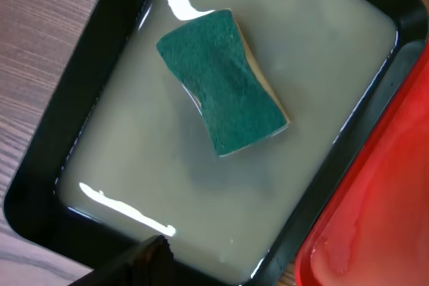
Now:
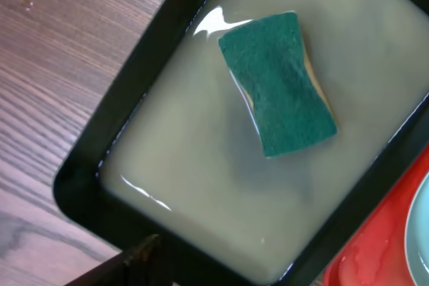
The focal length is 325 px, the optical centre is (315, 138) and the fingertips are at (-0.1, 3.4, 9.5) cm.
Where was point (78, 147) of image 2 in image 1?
[26, 164]
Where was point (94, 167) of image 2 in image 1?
[49, 185]
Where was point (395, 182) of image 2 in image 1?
[350, 167]
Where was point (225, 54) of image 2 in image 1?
[164, 57]
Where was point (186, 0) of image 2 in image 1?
[121, 8]
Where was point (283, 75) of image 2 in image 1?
[225, 73]
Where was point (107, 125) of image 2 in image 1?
[55, 140]
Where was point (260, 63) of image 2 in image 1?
[200, 63]
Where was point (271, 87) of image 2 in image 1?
[215, 85]
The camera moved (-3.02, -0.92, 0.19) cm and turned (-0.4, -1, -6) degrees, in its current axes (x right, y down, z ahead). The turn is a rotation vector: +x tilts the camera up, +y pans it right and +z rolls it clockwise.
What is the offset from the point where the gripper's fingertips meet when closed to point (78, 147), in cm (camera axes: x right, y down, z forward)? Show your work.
Match in image 1: (26, 164)
Lens distortion: small
With the camera's turn undone = (26, 164) rotated by (0.4, 1, 6) degrees = (35, 132)
Disparity in x = 35 − 78 = -43 px
Pixels from centre = 35 − 315 = -280 px
Depth = (focal length × move right − pixels from centre × move ahead) / disparity = (325 × (-3.02) − (-280) × 0.19) / (-43) = (-981.5 − (-53.2)) / (-43) = -928.3 / (-43) = 21.6 cm
Right of the camera ≈ -16.0 cm
Down from the camera ≈ 0.7 cm
Offset = (right, down, depth) − fingertips = (-16.0, 0.7, 21.6) − (-0.1, 3.4, 9.5) = (-15.9, -2.7, 12.1) cm
Between the fingers? no
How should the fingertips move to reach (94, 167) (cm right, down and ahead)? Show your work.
Match in image 1: (49, 185)
Lens distortion: small
With the camera's turn undone = (49, 185) rotated by (0.4, 1, 6) degrees = (55, 155)
Disparity in x = 55 − 94 = -39 px
Pixels from centre = 55 − 315 = -260 px
Depth = (focal length × move right − pixels from centre × move ahead) / disparity = (325 × (-3.02) − (-260) × 0.19) / (-39) = (-981.5 − (-49.4)) / (-39) = -932.1 / (-39) = 23.9 cm
Right of the camera ≈ -16.5 cm
Down from the camera ≈ 2.2 cm
Offset = (right, down, depth) − fingertips = (-16.5, 2.2, 23.9) − (-0.1, 3.4, 9.5) = (-16.4, -1.2, 14.4) cm
Between the fingers? no
